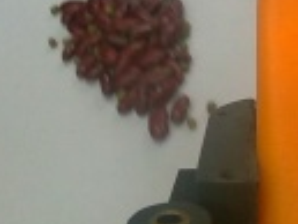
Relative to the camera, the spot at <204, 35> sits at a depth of 25.3 centimetres.
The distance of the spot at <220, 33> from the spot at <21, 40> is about 11.2 centimetres.
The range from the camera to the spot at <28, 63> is 28.3 centimetres.
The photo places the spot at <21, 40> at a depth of 29.8 centimetres.
